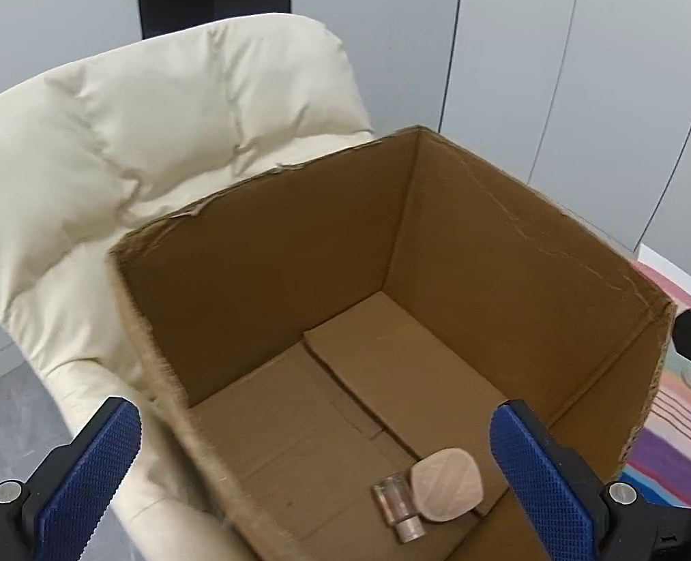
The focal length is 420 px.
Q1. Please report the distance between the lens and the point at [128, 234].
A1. 22.0 centimetres.

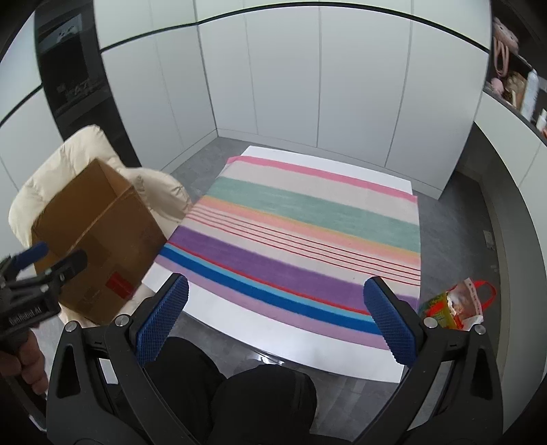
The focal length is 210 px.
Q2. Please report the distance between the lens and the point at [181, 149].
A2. 143.2 centimetres.

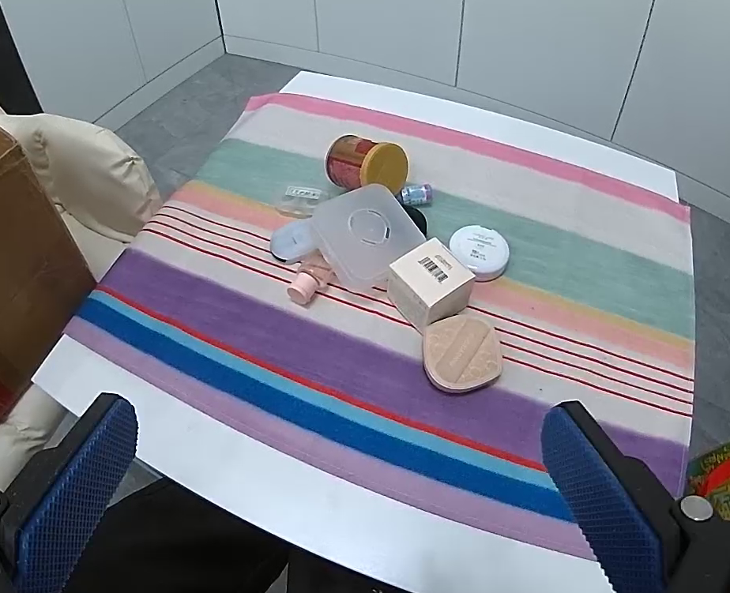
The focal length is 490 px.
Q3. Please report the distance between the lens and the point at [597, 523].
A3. 8.1 centimetres.

